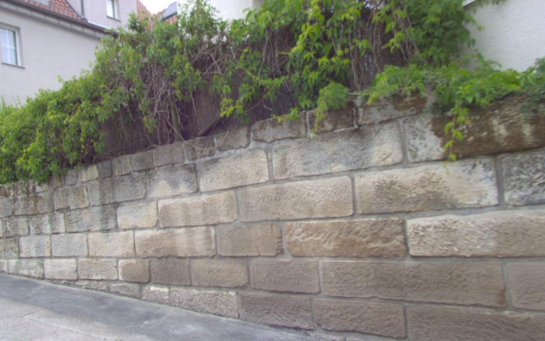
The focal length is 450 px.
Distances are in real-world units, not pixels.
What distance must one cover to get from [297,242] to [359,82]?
1.38m

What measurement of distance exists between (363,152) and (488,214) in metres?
0.93

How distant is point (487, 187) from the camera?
10.1ft

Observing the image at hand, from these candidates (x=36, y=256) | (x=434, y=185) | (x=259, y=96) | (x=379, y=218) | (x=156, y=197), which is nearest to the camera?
(x=434, y=185)

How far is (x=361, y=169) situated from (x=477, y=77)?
3.14 ft

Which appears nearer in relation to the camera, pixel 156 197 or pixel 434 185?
pixel 434 185

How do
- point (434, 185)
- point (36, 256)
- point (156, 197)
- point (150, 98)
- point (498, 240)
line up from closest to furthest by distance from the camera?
point (498, 240) → point (434, 185) → point (156, 197) → point (150, 98) → point (36, 256)

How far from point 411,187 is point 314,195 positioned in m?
0.79

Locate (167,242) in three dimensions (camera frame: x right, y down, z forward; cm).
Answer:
(-116, 76, 477)

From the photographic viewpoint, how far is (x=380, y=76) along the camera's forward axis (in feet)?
11.8

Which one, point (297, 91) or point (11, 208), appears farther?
point (11, 208)

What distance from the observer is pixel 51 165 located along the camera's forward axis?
19.9 feet

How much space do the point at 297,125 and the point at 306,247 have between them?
1.00 meters

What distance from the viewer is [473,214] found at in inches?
123

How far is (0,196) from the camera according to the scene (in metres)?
6.77

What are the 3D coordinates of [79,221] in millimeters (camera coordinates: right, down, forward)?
(-2619, 666, 5726)

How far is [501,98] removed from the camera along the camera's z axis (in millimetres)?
3055

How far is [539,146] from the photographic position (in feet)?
9.66

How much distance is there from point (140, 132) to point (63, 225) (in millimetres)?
1806

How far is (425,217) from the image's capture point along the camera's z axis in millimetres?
3299

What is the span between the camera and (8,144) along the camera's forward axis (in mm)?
6592

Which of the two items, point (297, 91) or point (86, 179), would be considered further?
point (86, 179)

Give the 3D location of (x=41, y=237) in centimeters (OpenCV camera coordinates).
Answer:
(-341, 95, 614)
